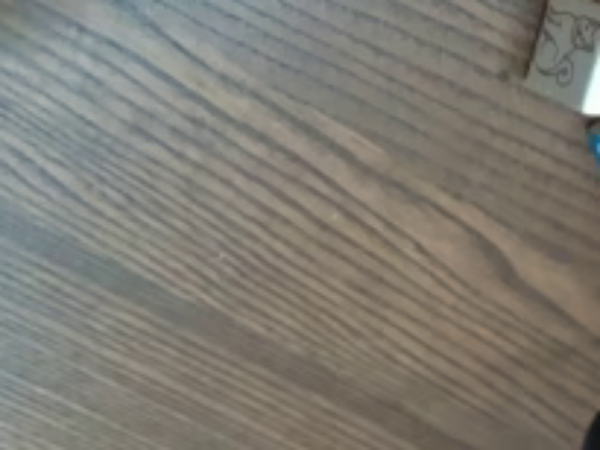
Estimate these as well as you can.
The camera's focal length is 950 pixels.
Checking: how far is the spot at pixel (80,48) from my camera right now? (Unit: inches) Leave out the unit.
10.2
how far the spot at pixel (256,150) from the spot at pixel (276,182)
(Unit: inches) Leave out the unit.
0.5
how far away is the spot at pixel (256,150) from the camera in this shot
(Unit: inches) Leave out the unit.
11.6
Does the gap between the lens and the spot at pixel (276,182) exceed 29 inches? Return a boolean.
false
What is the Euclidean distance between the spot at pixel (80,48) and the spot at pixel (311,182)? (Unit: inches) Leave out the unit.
3.4
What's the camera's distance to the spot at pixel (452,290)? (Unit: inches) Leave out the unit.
13.6
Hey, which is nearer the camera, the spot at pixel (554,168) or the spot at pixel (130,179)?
spot at pixel (130,179)
